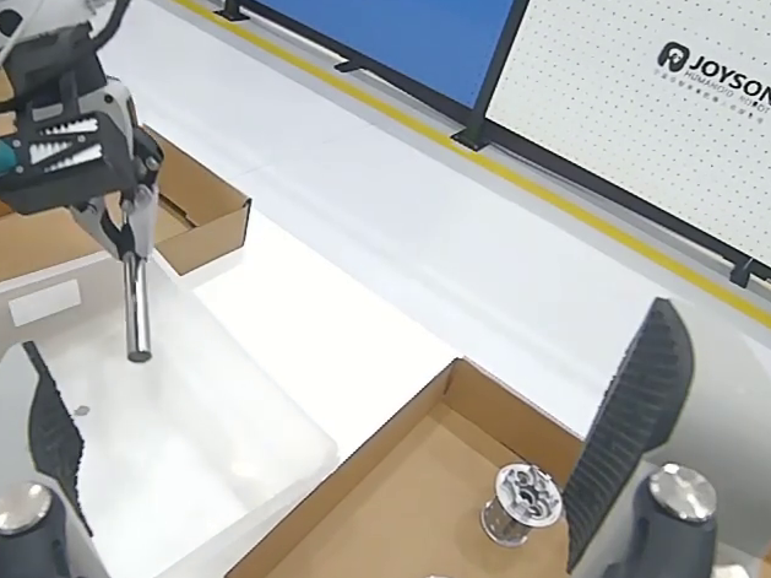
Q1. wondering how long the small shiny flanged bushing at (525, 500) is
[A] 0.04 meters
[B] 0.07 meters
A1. B

